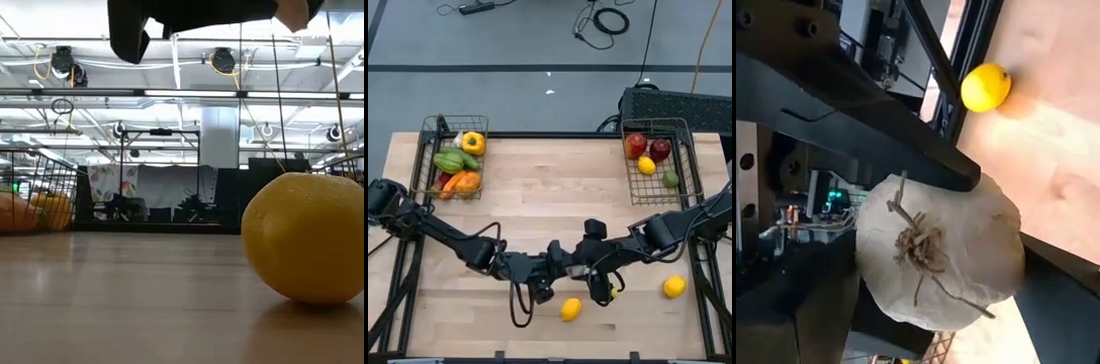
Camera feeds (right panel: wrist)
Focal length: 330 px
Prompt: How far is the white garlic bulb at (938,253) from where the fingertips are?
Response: Roughly 1.2in.

